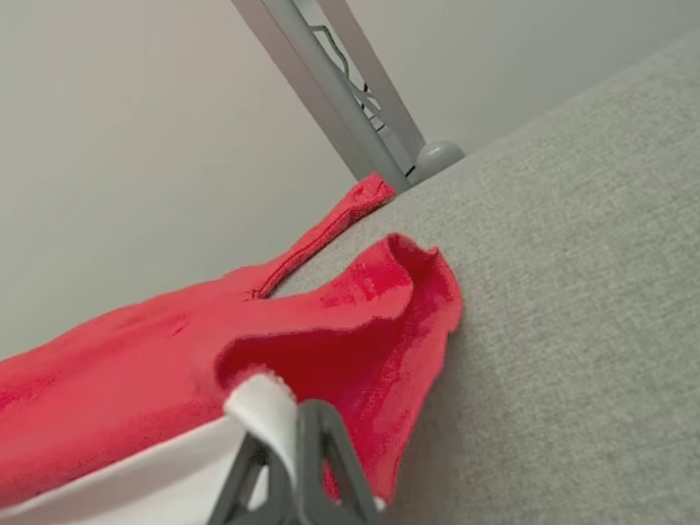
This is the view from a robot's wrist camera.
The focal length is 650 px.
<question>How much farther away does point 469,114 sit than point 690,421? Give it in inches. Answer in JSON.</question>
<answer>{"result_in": 17.4}</answer>
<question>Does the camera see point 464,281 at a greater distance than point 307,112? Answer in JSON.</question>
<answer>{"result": false}</answer>
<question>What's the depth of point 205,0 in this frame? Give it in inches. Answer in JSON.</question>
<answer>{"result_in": 20.2}</answer>
